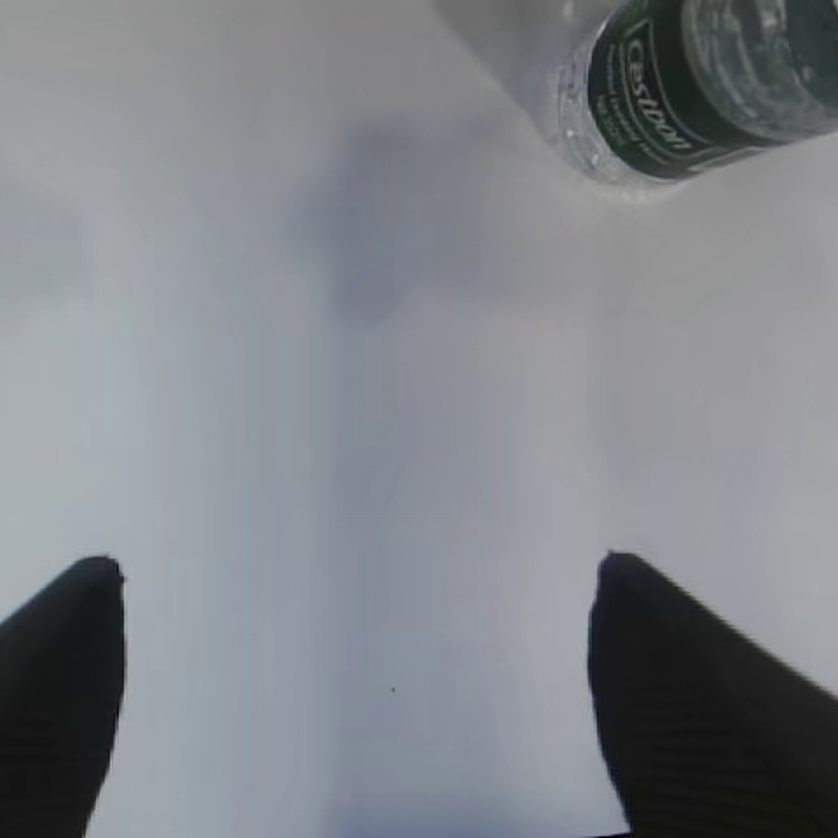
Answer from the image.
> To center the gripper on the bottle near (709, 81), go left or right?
Easy: right.
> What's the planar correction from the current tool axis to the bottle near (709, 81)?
You'd move 9.1 centimeters right and 6.7 centimeters up.
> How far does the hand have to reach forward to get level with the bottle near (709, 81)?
Roughly 13.5 centimeters ahead of the tips.
